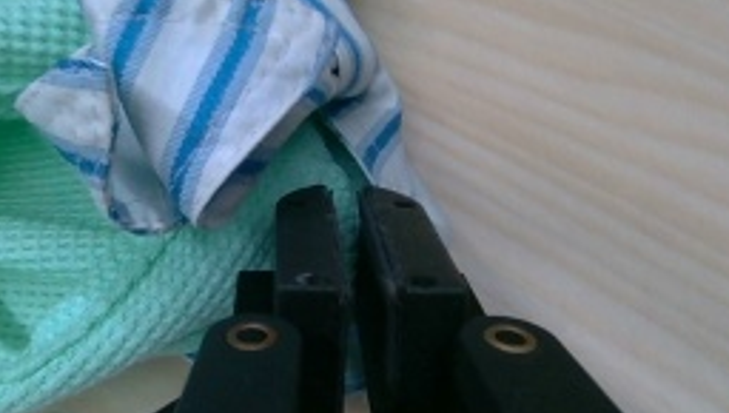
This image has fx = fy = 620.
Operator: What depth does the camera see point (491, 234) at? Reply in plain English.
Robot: Seen from the camera, point (491, 234) lies at a depth of 0.13 m.
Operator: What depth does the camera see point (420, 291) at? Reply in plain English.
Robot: Seen from the camera, point (420, 291) lies at a depth of 0.07 m.
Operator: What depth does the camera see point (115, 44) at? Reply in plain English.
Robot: Seen from the camera, point (115, 44) lies at a depth of 0.09 m.
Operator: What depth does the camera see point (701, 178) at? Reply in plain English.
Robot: Seen from the camera, point (701, 178) lies at a depth of 0.14 m.
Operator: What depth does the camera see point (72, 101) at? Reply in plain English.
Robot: Seen from the camera, point (72, 101) lies at a depth of 0.08 m.
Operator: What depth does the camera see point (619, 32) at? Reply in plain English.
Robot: Seen from the camera, point (619, 32) lies at a depth of 0.16 m.
